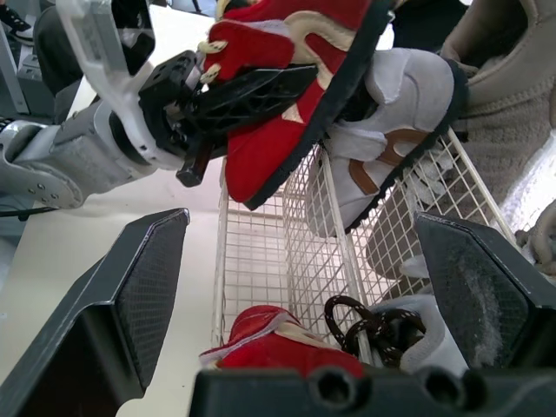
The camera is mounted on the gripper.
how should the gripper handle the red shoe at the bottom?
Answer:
grip it gently but firmly by its side and lift it slowly so it doesn't snag on the wire.
Say the depth of point (128, 30). Answer in m. Tell me briefly.
Answer:
Approximately 0.174 m.
Of point (304, 346) and point (99, 115), which lies nearer to the camera? Answer in a sentence.
Answer:
Point (304, 346) is closest.
How far is the white shoe located at (391, 130) from me, looking through this camera, in m? Tell me briefly.
Answer:
0.210 m or so.
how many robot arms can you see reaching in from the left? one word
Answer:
one
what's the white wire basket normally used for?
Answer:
it's normally used for holding and organizing things.
Taking depth into account, what's the distance between the white shoe located at (391, 130) and point (304, 346), in m? Tell me briefly.
Answer:
Around 0.142 m, point to point.
